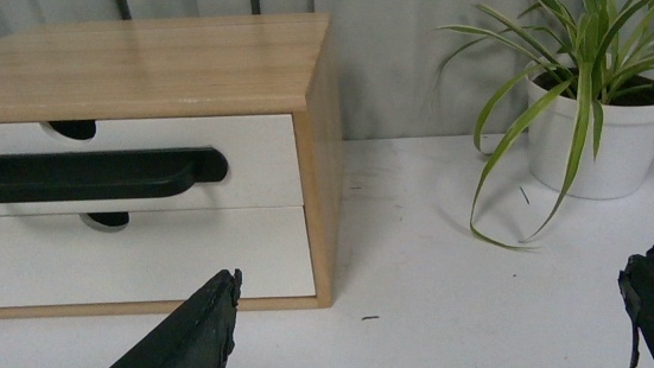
**How far do the fingertips need to slide left or right to match up with the drawer at x=54, y=260?
A: right by 28cm
B: left by 28cm**
B: left by 28cm

**do i go right to grab the handle at x=112, y=175?
A: No
B: Yes**
A: No

**How much farther forward along the gripper's axis is the drawer at x=54, y=260 than the fingertips?
A: 23cm
B: 110cm
C: 242cm
D: 50cm**
A: 23cm

